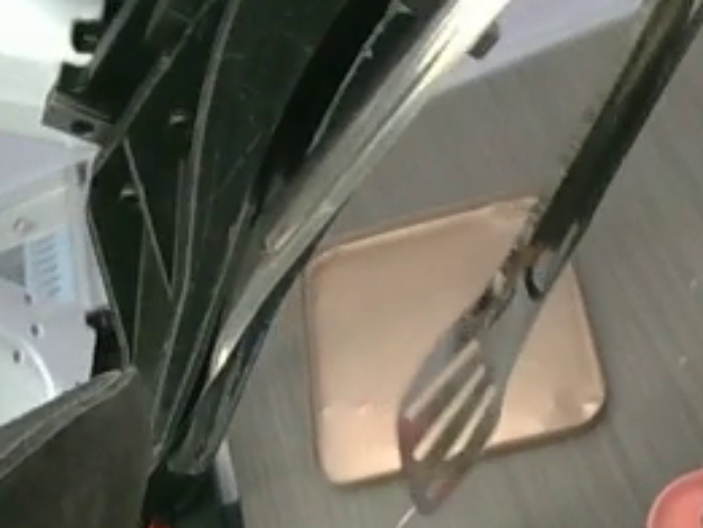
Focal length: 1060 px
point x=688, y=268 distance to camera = 658 millimeters
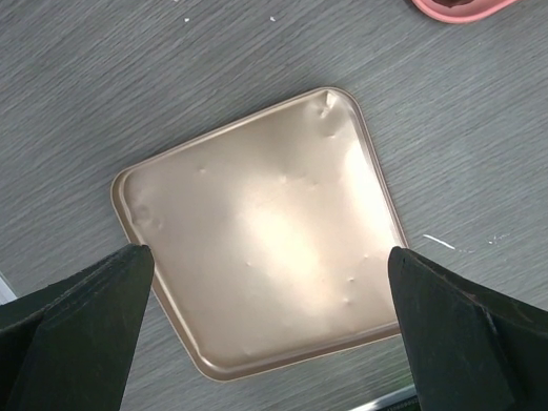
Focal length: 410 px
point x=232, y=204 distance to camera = 297 millimeters
